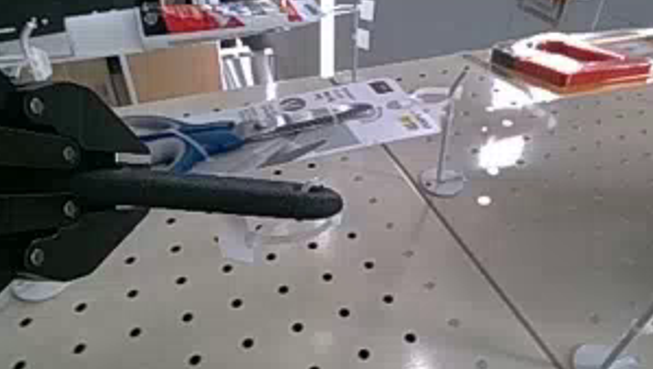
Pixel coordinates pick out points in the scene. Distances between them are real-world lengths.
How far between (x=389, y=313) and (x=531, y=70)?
0.673ft

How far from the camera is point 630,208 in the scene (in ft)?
1.166

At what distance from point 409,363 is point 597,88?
0.226 meters

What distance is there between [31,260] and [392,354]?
0.660 ft

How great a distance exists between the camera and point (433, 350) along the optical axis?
0.859 feet

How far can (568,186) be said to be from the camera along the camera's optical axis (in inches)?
14.83

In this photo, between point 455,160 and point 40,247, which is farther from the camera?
point 455,160

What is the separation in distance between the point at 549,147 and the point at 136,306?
14.09 inches

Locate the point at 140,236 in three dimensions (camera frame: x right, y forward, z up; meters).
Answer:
(-0.127, 0.329, -0.036)

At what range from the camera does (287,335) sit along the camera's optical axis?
269mm

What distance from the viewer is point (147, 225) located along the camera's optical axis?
338 millimetres

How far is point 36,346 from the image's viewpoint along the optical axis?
26.4cm

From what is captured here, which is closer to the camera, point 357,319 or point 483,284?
point 357,319

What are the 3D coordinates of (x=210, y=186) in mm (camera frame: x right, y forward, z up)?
(-30, 123, -1)

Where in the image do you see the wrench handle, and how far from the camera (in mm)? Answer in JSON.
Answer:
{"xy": [239, 195], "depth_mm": 123}

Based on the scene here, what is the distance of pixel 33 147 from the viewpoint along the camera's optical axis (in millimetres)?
104

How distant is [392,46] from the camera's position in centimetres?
320.0

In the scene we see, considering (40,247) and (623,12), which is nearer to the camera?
(40,247)
